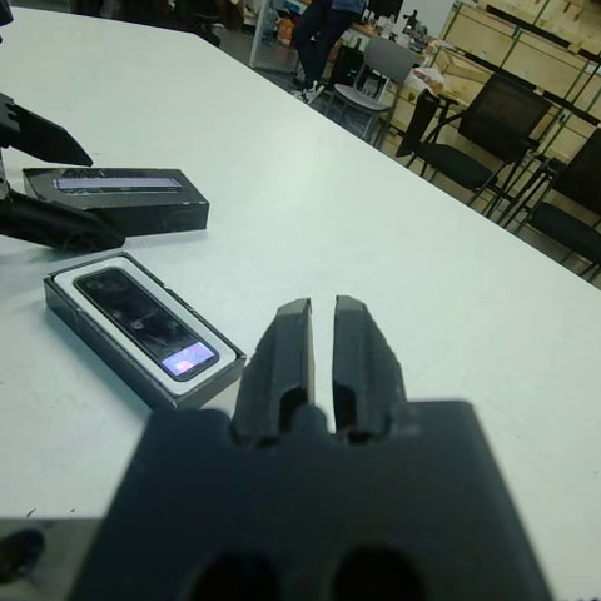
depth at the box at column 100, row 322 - 18.7 cm
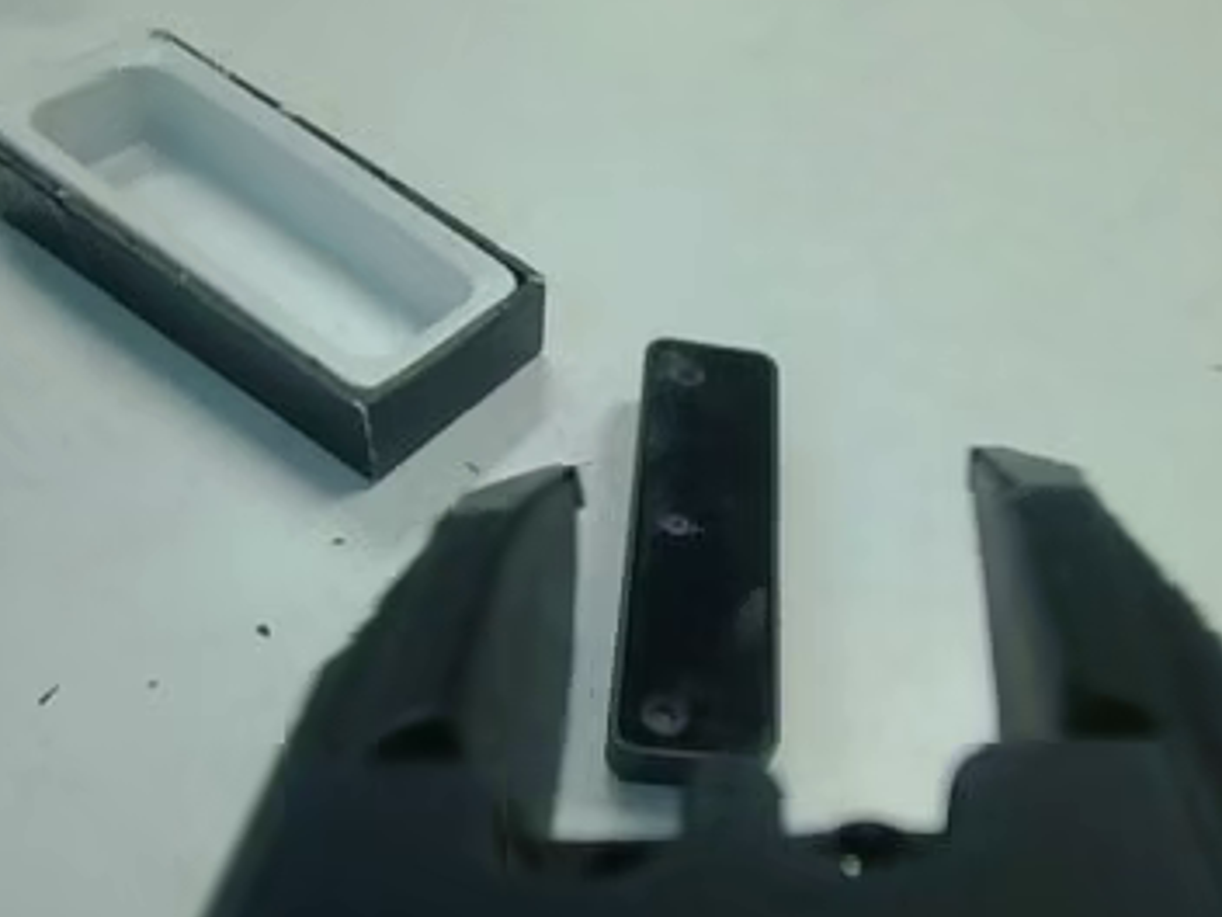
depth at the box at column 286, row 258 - 21.3 cm
